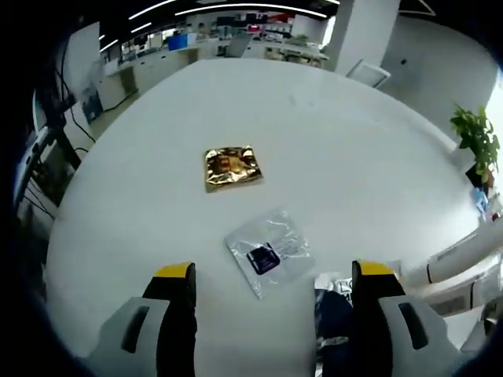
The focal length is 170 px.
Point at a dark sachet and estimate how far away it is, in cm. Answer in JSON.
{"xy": [334, 314], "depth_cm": 10.6}
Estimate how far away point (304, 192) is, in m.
0.18
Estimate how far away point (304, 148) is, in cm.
22.7
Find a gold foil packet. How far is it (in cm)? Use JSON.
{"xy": [232, 166], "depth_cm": 18.9}
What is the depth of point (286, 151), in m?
0.22
